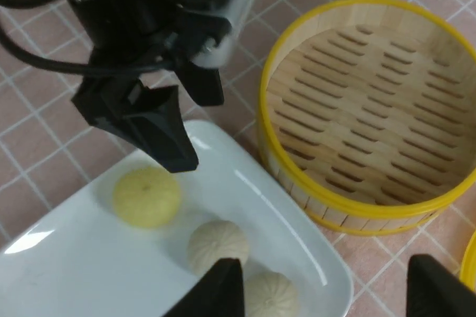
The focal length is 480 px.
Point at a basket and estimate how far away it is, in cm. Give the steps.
Location: (377, 119)
Opposite edges: (290, 26), (455, 198)
Span in pixels = √((455 − 290)² + (198 − 26)²) = 238 px
True span ≈ 22.2 cm
Depth = focal length × true span / span in pixels = 480 × 22.2 / 238 = 44.8 cm
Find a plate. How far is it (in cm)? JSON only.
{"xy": [86, 279], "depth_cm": 41.5}
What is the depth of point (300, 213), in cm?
43.7
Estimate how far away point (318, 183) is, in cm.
44.3
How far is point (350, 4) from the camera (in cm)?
47.9
